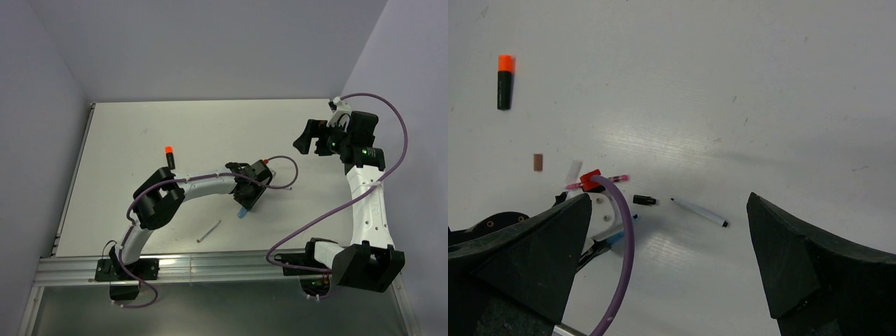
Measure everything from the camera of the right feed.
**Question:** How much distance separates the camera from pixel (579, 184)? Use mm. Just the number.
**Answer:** 451

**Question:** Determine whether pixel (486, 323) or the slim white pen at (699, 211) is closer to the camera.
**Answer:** pixel (486, 323)

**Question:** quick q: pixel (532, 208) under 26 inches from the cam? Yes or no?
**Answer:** yes

